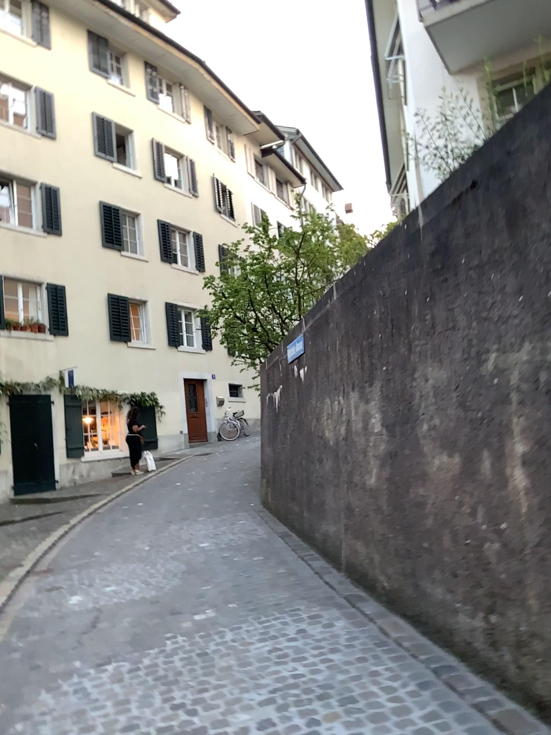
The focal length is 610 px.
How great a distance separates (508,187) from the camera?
9.12ft

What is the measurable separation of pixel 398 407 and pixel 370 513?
3.05 ft

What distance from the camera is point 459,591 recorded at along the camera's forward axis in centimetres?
316

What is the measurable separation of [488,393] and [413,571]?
1.36 m

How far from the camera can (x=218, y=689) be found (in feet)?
10.4

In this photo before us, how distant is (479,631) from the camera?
9.69 ft

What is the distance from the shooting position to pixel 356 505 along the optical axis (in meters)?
4.73

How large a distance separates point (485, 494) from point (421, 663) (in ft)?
3.21

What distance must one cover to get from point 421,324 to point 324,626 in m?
1.98

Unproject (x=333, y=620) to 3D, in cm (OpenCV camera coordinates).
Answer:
(38, 168, 394)

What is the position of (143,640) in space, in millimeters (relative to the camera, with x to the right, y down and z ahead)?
(-857, 1839, 4004)

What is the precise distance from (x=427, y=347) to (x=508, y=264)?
0.90m

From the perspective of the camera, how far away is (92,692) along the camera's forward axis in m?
3.34

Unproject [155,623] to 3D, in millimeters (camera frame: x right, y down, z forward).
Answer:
(-841, 1857, 4309)

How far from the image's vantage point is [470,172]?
122 inches

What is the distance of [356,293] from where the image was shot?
487 cm

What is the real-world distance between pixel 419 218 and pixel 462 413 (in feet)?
4.18

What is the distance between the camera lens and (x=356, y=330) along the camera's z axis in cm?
484
